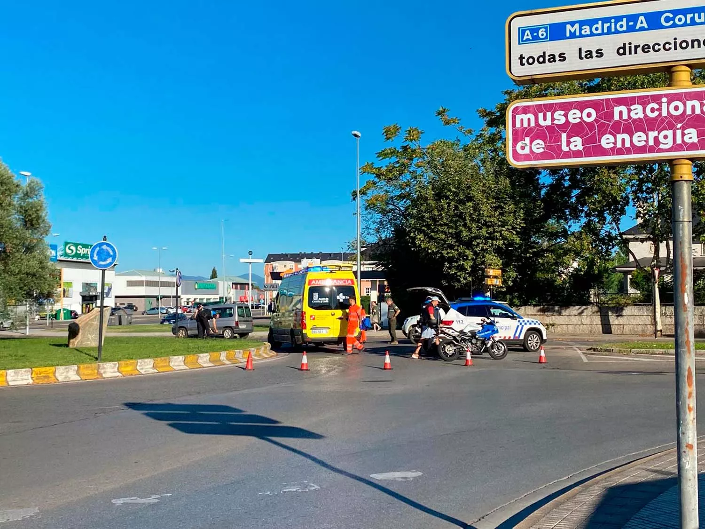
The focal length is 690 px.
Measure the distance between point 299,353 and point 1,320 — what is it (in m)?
9.19

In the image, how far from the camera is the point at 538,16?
4.42 metres

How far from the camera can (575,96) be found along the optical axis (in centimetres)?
413

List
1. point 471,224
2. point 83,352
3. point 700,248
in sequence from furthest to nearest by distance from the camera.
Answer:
point 700,248 > point 471,224 > point 83,352

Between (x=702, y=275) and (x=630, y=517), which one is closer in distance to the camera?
(x=630, y=517)

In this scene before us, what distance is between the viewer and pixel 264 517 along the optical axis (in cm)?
534

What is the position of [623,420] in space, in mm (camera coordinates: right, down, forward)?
(3736, 2145, 9508)

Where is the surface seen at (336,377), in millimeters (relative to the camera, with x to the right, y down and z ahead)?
(-341, 2456, 14953)

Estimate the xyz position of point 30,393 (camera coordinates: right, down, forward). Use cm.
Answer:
(-583, 233, 1250)

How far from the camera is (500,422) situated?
9.39 m

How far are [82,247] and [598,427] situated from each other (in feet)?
228

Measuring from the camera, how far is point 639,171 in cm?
2839

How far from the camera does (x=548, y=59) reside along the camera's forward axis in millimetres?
4430

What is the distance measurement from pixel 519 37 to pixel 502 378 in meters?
11.1

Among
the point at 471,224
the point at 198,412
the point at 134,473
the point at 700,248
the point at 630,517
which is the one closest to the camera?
the point at 630,517

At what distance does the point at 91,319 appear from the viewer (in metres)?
21.6

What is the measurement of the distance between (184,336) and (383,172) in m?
13.3

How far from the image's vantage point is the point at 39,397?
1200cm

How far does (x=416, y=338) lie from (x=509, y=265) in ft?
31.9

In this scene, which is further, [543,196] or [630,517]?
[543,196]

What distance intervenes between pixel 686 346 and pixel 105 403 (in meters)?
9.77

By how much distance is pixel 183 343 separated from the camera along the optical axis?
2305 centimetres
